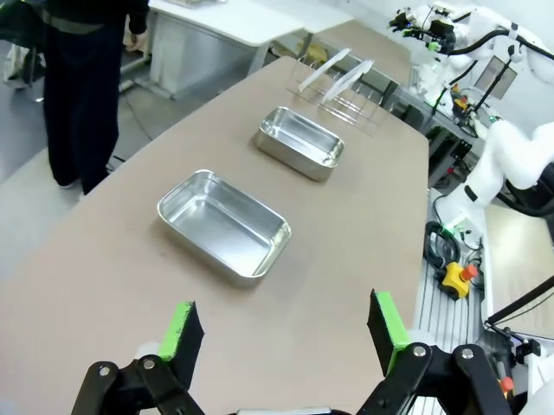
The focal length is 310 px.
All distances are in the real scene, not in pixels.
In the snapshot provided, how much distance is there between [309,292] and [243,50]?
8.649 ft

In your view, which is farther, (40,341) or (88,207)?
(88,207)

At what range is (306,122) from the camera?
0.71 m

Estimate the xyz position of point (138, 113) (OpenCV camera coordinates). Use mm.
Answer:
(-918, -652, 1871)

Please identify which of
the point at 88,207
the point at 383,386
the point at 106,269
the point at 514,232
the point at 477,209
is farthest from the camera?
the point at 514,232

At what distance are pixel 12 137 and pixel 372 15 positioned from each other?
2.92 metres

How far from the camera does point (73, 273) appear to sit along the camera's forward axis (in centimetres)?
37.3

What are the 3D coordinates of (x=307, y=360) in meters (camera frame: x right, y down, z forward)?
(0.044, 0.214, 0.417)

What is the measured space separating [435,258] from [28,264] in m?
0.95

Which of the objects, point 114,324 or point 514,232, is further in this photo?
point 514,232

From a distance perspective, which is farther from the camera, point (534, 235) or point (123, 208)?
point (534, 235)

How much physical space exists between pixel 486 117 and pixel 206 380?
2565 millimetres

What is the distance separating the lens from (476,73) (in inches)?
82.69

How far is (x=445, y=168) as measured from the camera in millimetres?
2073

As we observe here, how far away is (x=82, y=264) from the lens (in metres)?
0.39

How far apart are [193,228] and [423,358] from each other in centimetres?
44.1

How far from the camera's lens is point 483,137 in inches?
64.16

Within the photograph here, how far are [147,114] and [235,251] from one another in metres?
1.77

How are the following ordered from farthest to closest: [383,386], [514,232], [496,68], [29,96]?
[496,68] > [29,96] > [514,232] > [383,386]

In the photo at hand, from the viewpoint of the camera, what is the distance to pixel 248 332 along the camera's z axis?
0.42 meters

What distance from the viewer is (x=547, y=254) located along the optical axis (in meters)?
1.06

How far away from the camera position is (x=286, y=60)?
102.0 cm

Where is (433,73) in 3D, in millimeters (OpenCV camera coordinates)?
(1066, -947, 1827)
